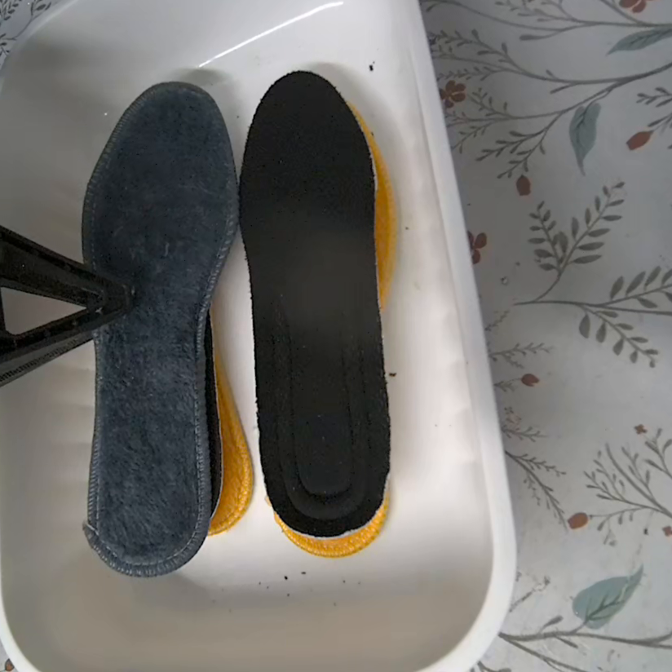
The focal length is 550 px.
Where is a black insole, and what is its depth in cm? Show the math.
Pixel: (313, 298)
Endpoints: (301, 71), (326, 537)
Size in the image = √((326 - 301)² + (537 - 71)²) = 467 px
Physical size ≈ 23.0 cm
Depth = focal length · physical size / size in the image = 550 · 23.0 / 467 = 27.1 cm
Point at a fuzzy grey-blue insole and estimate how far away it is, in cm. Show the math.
Pixel: (161, 324)
Endpoints: (160, 84), (160, 575)
Size in the image = 575 - 84 = 491 px
Physical size ≈ 26.6 cm
Depth = focal length · physical size / size in the image = 550 · 26.6 / 491 = 29.8 cm
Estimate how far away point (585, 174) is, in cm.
25.8
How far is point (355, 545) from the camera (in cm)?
25.1
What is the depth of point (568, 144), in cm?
26.3
